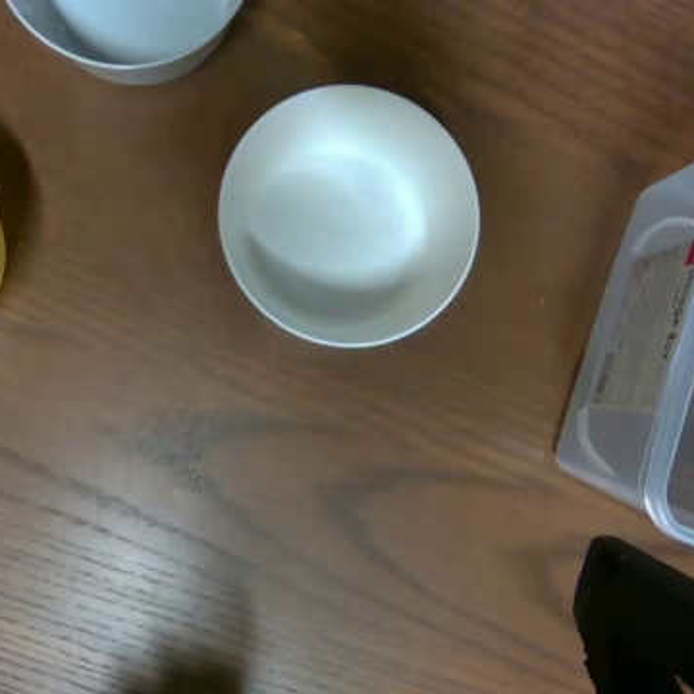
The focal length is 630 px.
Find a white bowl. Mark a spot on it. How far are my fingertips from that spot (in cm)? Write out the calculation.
Where the fingertips would meet: pixel (263, 571), depth ~ 9.5 cm
White bowl: pixel (349, 205), depth ~ 32.7 cm
Forward = object depth - fingertip depth = 32.7 - 9.5 = 23.2 cm
Right of the fingertips ~ 4.3 cm
Down from the fingertips ~ -10.9 cm
Distance = sqrt(forward**2 + right**2 + down**2) = sqrt(23.2**2 + 4.3**2 + (-10.9)**2) = 26.0 cm
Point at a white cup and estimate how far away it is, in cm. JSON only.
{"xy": [135, 41], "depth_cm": 32.5}
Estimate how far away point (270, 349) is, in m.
0.326
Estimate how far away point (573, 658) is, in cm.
33.2
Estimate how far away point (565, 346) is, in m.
0.335
